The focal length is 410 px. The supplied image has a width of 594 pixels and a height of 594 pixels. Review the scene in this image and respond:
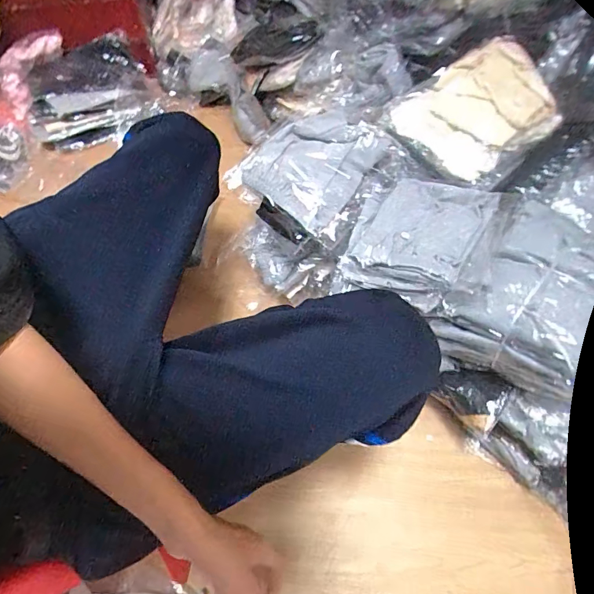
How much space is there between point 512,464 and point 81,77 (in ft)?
5.226

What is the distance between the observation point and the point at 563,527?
69.4 centimetres

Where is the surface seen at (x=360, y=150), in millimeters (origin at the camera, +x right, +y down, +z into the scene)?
(119, -274, 763)

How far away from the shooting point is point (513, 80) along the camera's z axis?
775 mm

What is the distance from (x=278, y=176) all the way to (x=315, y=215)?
0.324 ft

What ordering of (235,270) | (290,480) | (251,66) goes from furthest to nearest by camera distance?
(251,66) → (235,270) → (290,480)

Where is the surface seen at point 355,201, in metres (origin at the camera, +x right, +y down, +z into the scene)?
(0.108, -0.178, 0.759)

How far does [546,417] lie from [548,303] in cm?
20.7

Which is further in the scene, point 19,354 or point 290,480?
point 290,480

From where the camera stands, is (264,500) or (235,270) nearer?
(264,500)

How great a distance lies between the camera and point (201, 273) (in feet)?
3.202

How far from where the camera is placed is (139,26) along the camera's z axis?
1.443 metres

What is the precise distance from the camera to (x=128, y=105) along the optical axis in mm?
1240

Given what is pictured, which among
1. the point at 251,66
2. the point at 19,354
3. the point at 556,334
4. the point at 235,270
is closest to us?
the point at 19,354

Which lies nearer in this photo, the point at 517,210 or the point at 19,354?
the point at 19,354

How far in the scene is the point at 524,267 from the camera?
0.645 meters

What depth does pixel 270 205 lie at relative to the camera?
756 mm

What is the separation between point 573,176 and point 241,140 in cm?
87.5

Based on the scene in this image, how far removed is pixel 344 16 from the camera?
981 millimetres

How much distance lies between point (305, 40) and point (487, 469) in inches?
41.65

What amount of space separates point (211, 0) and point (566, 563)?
75.58 inches

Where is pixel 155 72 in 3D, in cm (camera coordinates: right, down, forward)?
(-48.2, -76.5, 139.2)

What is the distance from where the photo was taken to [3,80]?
1.319m
